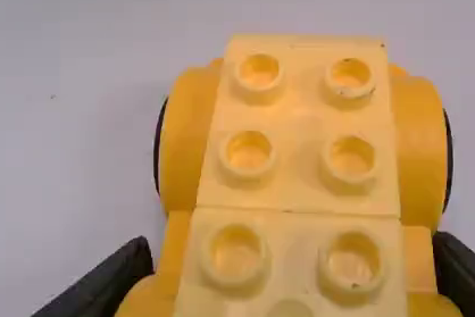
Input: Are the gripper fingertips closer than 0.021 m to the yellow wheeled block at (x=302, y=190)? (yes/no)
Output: No
